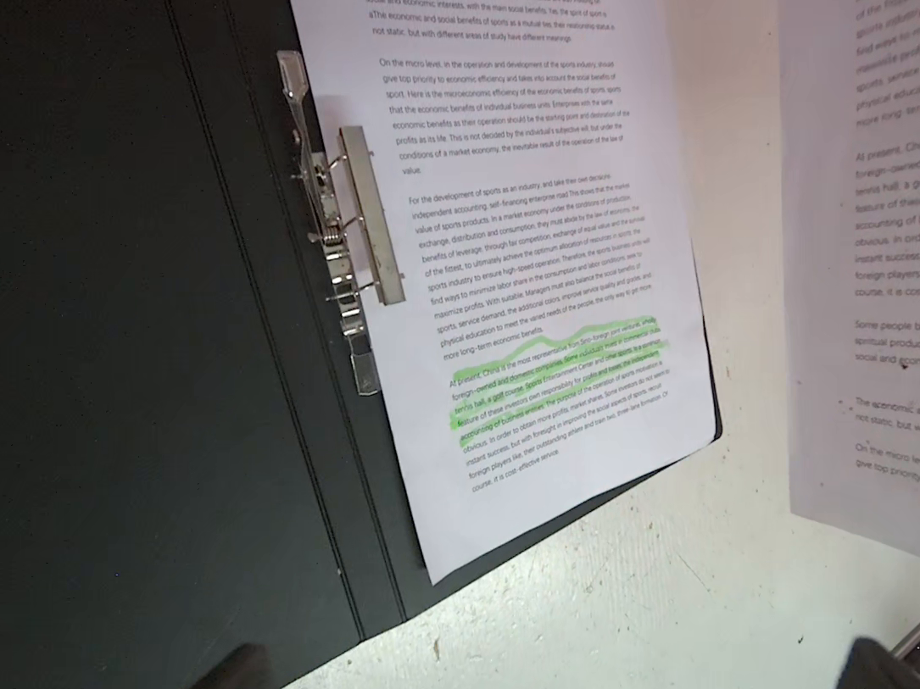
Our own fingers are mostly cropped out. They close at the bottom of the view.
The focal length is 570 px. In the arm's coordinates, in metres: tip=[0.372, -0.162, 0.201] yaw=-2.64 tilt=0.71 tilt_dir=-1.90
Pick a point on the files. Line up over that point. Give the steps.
Files: pixel (521, 210)
Going straight down, the gripper lands at: (315, 478)
Gap right in the picture ~ 0.102 m
Gap up in the picture ~ 0.122 m
Picture right, in the arm's axes = (cos(yaw), sin(yaw)) = (cos(-2.64), sin(-2.64)) = (-0.877, -0.481)
Picture up, in the arm's axes = (-sin(yaw), cos(yaw)) = (0.481, -0.877)
Move = gap right * picture right + gap up * picture up = 0.102 * (-0.877, -0.481) + 0.122 * (0.481, -0.877) = (-0.031, -0.156) m
Goal = tip + move = (0.372, -0.162) + (-0.031, -0.156) = (0.341, -0.318) m
Length of the move = sqrt((-0.031)**2 + (-0.156)**2) = 0.159 m
Already lined up (within 0.02 m)? 0.159 >= 0.02, so no
